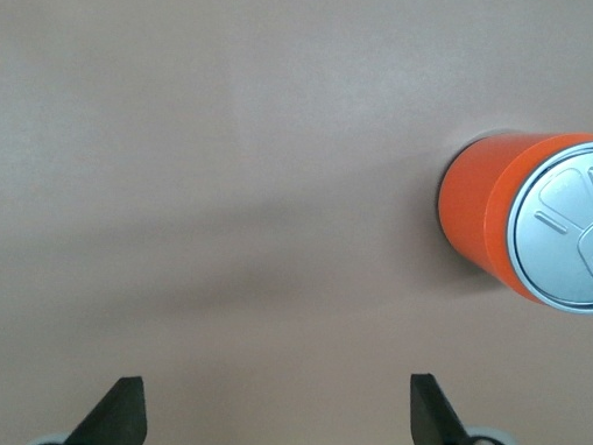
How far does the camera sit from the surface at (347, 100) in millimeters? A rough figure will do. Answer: 597 mm.
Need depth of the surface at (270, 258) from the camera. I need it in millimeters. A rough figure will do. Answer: 643 mm.
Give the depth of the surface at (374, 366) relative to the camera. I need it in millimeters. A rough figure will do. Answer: 670 mm.
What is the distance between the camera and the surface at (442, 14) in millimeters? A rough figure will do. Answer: 572 mm.
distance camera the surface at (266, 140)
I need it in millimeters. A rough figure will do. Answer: 611 mm.
